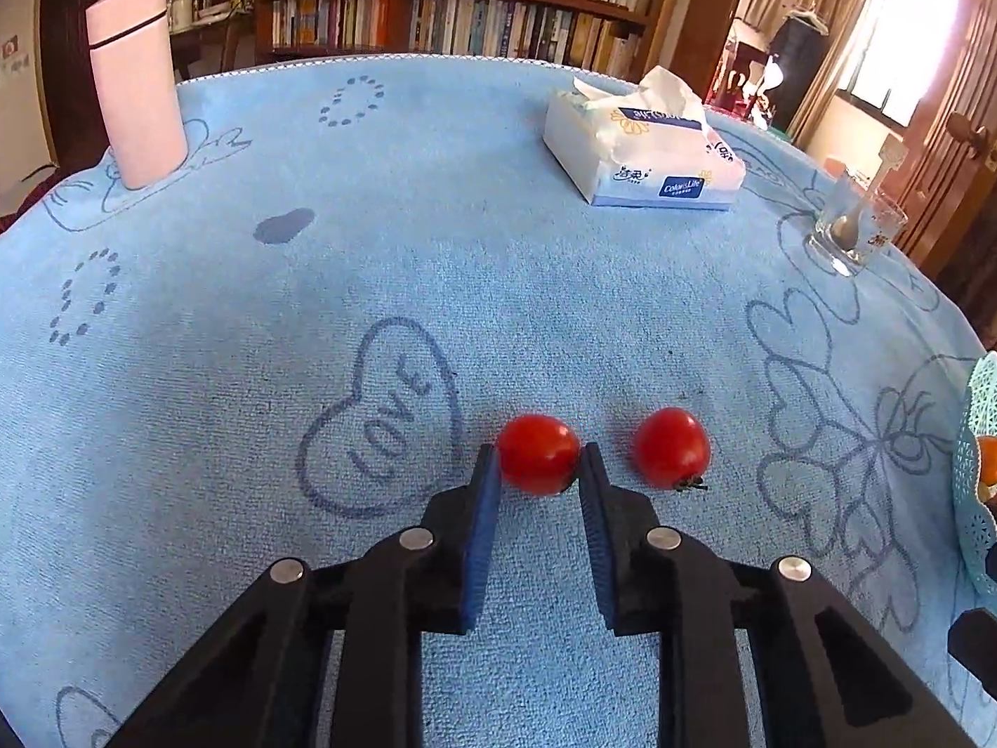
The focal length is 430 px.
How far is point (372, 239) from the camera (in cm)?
19.6
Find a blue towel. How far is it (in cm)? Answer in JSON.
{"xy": [241, 362], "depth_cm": 14.0}
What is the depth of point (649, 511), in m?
0.09
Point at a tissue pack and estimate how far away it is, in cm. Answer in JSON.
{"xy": [646, 147], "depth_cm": 23.8}
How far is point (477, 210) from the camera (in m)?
0.23
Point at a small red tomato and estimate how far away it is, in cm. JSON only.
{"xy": [537, 448], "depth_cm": 12.6}
